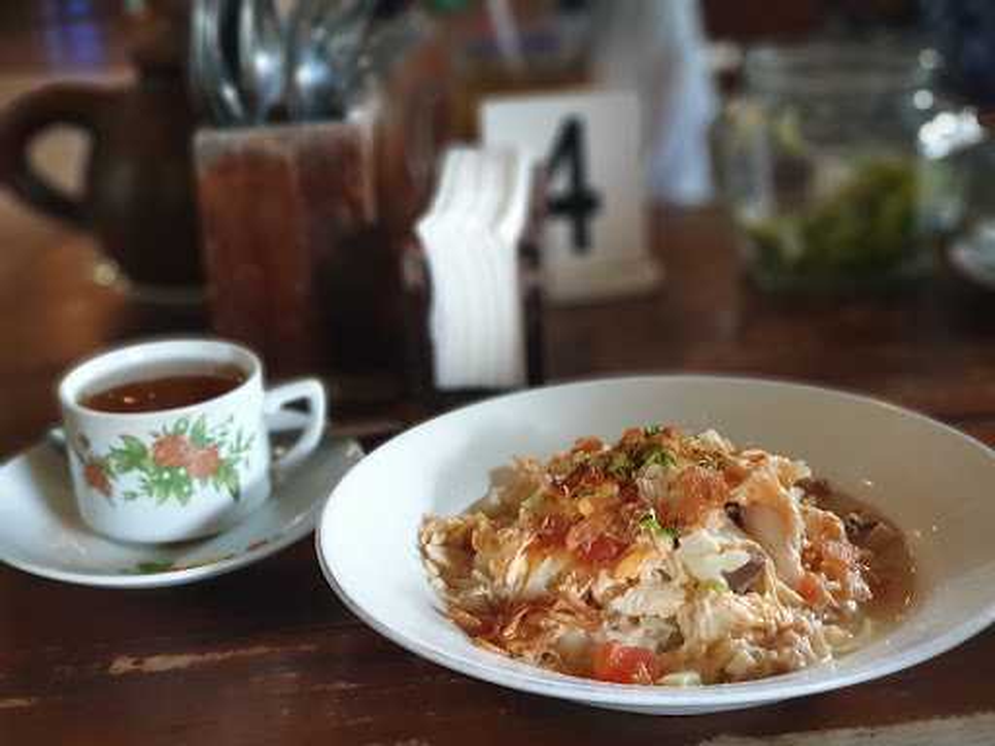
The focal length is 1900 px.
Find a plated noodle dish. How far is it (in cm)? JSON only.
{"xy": [669, 562], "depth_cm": 61.0}
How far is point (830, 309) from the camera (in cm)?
93.9
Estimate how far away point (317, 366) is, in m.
0.870
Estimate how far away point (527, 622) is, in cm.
61.1
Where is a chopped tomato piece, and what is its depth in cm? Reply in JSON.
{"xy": [624, 665], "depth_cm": 60.0}
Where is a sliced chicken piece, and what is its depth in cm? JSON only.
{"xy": [772, 521], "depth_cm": 63.1}
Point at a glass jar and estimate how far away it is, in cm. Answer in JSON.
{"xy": [840, 166], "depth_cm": 96.2}
